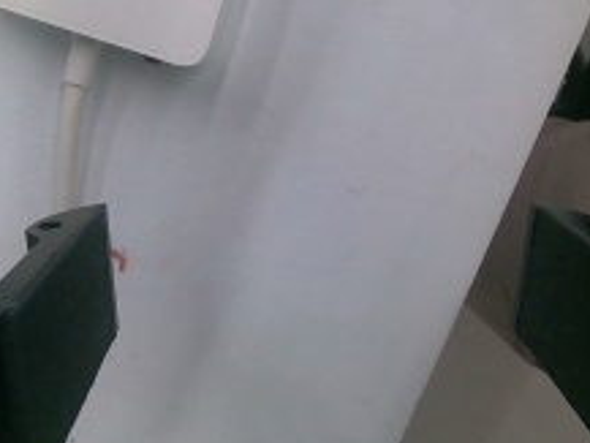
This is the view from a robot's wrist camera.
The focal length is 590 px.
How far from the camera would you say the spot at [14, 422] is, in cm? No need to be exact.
About 7 centimeters
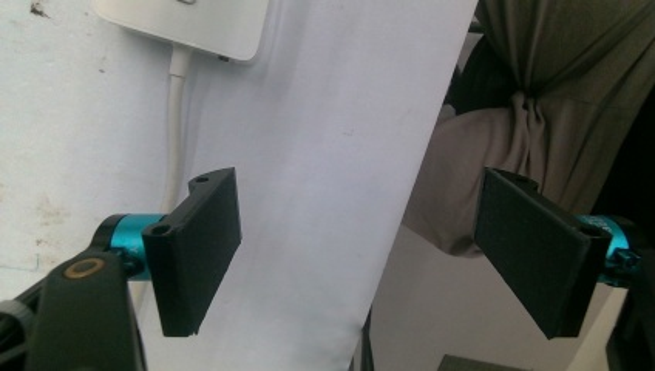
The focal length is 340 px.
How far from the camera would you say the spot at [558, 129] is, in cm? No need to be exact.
About 40 centimeters
